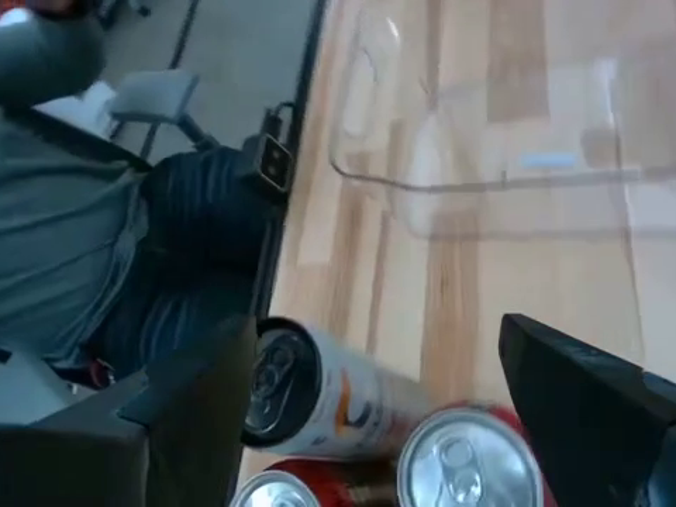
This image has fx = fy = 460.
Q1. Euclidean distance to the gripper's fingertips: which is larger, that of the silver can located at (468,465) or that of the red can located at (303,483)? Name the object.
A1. red can

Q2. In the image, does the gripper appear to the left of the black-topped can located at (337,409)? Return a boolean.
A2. False

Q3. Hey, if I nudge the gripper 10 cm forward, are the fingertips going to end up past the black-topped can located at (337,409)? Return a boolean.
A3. True

